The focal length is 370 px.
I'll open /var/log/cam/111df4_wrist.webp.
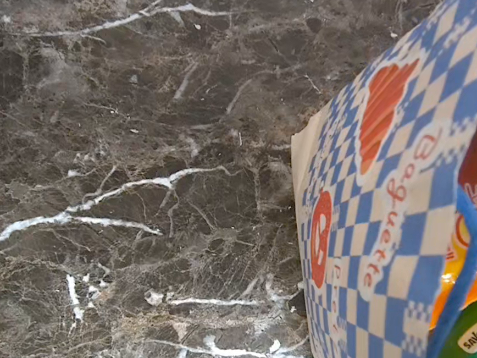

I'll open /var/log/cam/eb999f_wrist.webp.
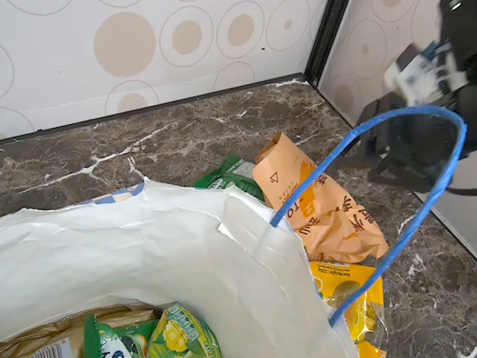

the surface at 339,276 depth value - 44.9 cm
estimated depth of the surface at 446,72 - 35.9 cm
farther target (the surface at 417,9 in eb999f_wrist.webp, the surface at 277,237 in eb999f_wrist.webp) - the surface at 417,9 in eb999f_wrist.webp
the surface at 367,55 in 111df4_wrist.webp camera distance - 40.0 cm
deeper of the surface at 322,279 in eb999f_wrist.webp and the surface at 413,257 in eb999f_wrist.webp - the surface at 413,257 in eb999f_wrist.webp
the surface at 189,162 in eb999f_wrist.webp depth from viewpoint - 62.8 cm
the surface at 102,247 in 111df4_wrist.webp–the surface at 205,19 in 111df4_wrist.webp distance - 23.8 cm
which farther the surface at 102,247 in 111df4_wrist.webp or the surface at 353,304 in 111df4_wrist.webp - the surface at 102,247 in 111df4_wrist.webp
